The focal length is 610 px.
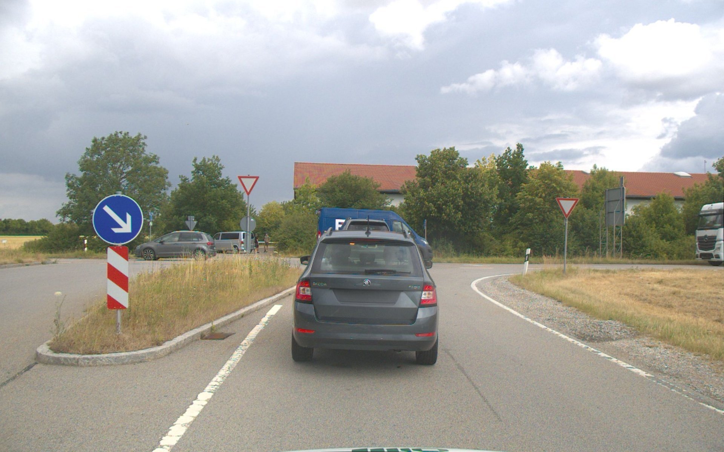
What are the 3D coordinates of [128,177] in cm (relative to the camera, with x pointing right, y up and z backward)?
(-1853, 331, -4715)

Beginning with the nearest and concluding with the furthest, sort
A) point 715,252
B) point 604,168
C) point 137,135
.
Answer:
point 715,252 → point 137,135 → point 604,168

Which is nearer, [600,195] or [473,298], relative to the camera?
[473,298]

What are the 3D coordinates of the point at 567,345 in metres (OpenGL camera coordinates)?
(2.73, -1.61, -8.32)

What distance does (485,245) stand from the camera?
50088mm

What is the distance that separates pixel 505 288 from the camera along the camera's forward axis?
16948mm

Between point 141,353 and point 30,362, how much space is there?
1231 millimetres

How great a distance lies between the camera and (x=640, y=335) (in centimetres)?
951

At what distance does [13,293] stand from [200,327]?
754cm

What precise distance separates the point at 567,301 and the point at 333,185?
40.8m

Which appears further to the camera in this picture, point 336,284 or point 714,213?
point 714,213

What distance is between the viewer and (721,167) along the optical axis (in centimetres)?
4995

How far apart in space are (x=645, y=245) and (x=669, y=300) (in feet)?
118

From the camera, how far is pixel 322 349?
6.06 meters

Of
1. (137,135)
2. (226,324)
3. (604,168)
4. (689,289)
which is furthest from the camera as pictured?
(604,168)

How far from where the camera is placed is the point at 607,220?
42491 mm

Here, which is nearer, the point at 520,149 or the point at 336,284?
the point at 336,284

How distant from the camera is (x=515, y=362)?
7.15 metres

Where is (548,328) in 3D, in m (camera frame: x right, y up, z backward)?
(2.94, -1.65, -9.90)

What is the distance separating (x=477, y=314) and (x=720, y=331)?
397cm

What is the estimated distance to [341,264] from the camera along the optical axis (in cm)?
625

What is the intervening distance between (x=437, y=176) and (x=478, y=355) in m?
39.7

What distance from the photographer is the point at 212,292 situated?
12.0 m
